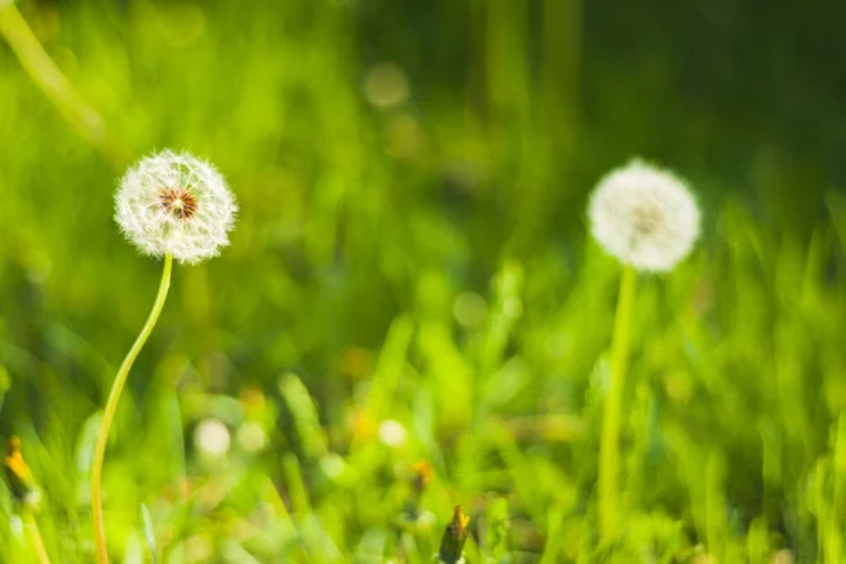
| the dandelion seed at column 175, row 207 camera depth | 50.9 cm |
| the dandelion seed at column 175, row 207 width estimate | 4.0 cm |
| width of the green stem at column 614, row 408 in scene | 0.6 cm |
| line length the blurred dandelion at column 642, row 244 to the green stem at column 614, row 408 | 6.6 cm |
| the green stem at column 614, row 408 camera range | 60.0 cm |
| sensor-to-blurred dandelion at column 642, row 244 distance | 59.3 cm |
